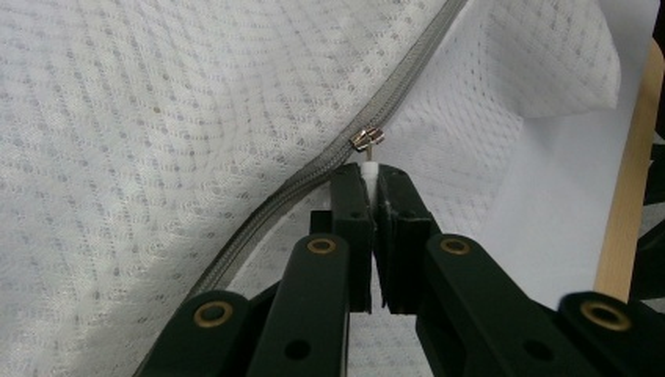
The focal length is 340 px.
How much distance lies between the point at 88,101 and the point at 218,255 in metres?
0.065

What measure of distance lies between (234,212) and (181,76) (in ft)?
0.175

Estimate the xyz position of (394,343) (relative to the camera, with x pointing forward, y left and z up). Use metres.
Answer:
(0.121, -0.022, -0.055)

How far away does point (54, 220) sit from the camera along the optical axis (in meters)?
0.097

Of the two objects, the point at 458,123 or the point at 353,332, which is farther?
the point at 458,123

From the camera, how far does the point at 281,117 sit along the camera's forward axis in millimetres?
110

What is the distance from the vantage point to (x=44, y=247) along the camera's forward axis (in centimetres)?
9.5

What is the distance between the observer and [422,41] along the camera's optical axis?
0.121 meters

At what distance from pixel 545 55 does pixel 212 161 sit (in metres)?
0.139

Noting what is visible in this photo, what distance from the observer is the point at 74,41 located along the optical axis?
0.112 m

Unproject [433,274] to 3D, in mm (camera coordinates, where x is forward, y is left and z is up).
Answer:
(67, -20, -17)

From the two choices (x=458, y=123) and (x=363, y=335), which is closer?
(x=363, y=335)

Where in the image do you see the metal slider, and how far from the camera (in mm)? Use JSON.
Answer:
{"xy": [366, 139], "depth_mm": 99}

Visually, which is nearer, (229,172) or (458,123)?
(229,172)

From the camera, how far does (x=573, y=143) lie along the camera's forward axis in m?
0.183

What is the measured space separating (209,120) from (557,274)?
0.541 feet

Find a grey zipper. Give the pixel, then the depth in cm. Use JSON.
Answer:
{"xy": [314, 178], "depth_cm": 10.0}

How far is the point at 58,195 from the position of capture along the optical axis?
99 millimetres

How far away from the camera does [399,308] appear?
7.9 centimetres
